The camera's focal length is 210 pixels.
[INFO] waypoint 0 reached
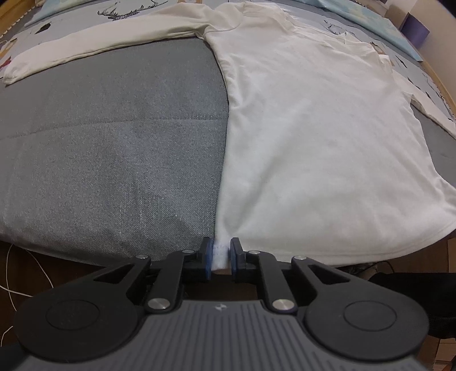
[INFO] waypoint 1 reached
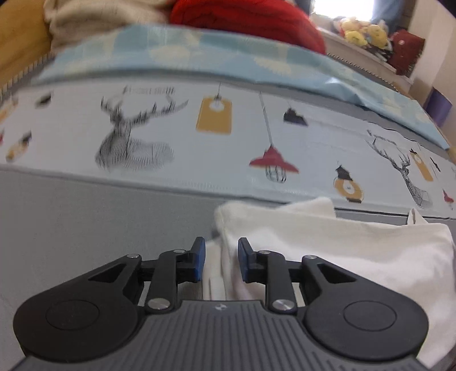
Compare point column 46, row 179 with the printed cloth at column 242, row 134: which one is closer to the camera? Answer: point column 46, row 179
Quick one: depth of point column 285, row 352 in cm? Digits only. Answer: 4.1
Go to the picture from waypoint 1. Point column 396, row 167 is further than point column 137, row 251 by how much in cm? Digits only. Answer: 17.1
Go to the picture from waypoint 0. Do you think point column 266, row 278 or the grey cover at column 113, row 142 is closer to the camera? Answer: point column 266, row 278
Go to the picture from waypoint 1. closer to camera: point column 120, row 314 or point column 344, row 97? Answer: point column 120, row 314
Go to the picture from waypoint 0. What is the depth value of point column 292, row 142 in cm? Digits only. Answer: 22.0
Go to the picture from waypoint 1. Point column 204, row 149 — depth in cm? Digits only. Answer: 30.4
